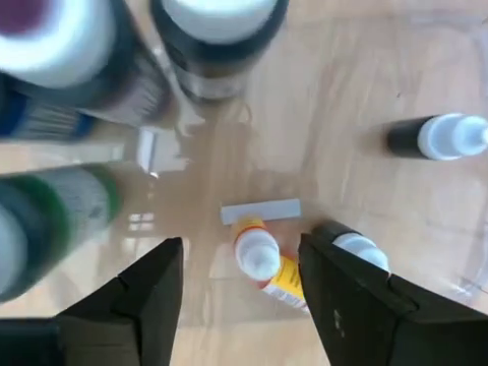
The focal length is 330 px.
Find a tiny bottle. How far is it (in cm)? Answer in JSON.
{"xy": [450, 136], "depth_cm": 12.1}
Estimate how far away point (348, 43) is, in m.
0.15
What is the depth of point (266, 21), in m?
0.07
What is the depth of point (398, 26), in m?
0.15
